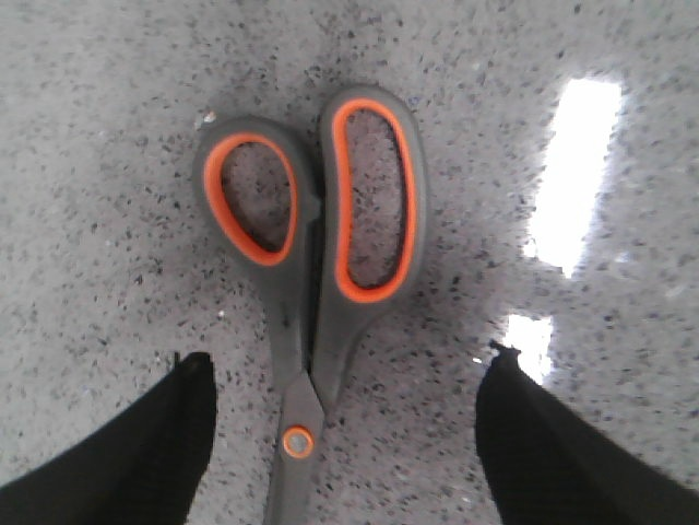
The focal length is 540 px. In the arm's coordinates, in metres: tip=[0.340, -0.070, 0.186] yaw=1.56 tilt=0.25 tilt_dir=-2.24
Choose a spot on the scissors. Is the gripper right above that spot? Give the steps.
Scissors: at (319, 311)
Going straight down, the gripper lands at: (382, 304)
Offset right in the image ≈ -0.022 m
Offset up in the image ≈ -0.005 m
Image right, in the arm's axes = (cos(yaw), sin(yaw)) = (cos(1.56), sin(1.56)) = (0.011, 1.000)
Image up, in the arm's axes = (-sin(yaw), cos(yaw)) = (-1.000, 0.011)
Move = offset right × image right + offset up × image up = -0.022 × (0.011, 1.000) + (-0.005) × (-1.000, 0.011) = (0.005, -0.022) m
Target = tip + move = (0.340, -0.070) + (0.005, -0.022) = (0.345, -0.092) m
Length of the move = √(0.005² + (-0.022)²) = 0.023 m
Lined up (within 0.02 m)? 0.023 ≥ 0.02, so no
